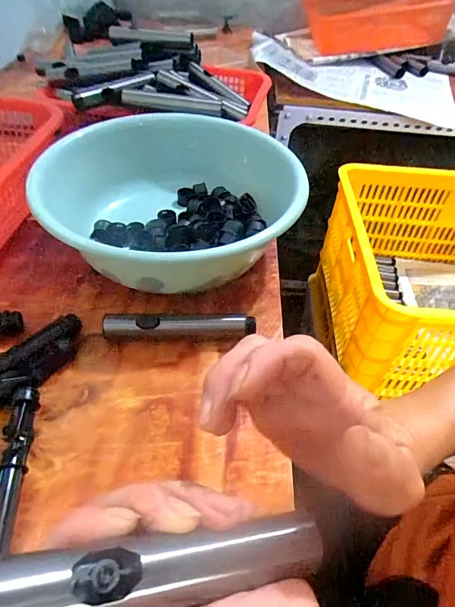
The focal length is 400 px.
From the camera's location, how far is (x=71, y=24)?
1.108 meters

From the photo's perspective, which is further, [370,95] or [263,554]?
[370,95]

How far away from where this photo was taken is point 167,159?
56.1 cm

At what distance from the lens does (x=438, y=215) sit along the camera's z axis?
87.6cm

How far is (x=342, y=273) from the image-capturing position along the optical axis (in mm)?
755

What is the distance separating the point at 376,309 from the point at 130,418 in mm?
380

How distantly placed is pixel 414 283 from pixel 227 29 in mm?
903

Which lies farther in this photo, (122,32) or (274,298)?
(122,32)

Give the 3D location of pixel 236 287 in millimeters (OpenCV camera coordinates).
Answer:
(11, -18, 465)

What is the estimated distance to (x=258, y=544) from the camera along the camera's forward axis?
0.169 m

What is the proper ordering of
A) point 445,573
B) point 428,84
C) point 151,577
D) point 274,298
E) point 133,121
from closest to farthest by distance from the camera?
1. point 151,577
2. point 445,573
3. point 274,298
4. point 133,121
5. point 428,84

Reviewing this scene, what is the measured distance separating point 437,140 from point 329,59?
35.2 cm

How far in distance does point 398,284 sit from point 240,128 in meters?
0.535

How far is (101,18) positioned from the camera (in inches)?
45.57

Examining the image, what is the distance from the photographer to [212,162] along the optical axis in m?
0.560

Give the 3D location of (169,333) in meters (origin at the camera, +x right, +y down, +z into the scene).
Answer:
(-0.058, 0.030, 0.398)

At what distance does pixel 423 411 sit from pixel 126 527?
0.642ft

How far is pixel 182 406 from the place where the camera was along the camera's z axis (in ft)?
1.173

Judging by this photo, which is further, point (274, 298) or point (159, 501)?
point (274, 298)

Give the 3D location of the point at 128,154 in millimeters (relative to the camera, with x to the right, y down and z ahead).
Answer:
(-136, -204, 547)

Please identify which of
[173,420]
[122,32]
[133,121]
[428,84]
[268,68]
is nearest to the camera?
[173,420]

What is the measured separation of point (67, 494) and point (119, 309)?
19.2 cm

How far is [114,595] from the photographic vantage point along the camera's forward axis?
5.17 inches
